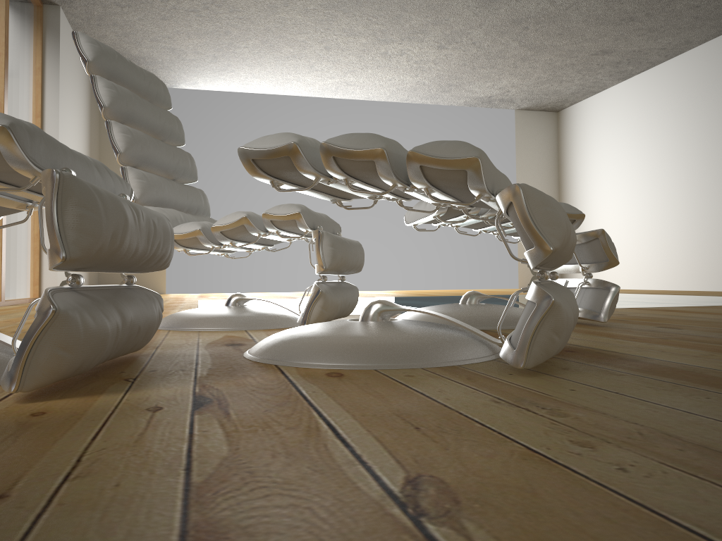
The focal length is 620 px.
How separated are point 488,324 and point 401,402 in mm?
1142

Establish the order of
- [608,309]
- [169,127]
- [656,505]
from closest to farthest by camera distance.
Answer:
[656,505] → [608,309] → [169,127]

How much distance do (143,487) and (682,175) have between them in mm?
6994

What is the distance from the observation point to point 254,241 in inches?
78.1

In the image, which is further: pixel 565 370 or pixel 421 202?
pixel 421 202

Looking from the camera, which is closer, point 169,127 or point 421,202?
point 421,202

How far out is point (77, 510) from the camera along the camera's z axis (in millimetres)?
421

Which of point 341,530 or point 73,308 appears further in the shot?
point 73,308

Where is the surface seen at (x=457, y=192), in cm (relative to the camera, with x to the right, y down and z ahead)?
(18, -11, 117)

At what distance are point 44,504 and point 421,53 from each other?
639cm

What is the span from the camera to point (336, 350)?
1.11m

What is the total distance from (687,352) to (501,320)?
1.51 feet

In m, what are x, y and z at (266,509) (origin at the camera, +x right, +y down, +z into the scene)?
(-0.06, 0.17, 0.42)

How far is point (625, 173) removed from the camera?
7328 millimetres

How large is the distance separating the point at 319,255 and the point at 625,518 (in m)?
1.48

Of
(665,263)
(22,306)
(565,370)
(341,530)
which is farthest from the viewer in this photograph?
(665,263)

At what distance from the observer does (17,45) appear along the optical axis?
4498 mm

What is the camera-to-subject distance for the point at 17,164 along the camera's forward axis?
0.85 m

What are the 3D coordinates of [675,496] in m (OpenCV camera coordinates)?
(0.22, 0.17, 0.43)

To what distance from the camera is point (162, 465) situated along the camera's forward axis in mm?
522

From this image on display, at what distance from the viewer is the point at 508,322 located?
1.88 m

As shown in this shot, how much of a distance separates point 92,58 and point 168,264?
1060 mm

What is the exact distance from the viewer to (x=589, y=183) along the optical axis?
8.01 m
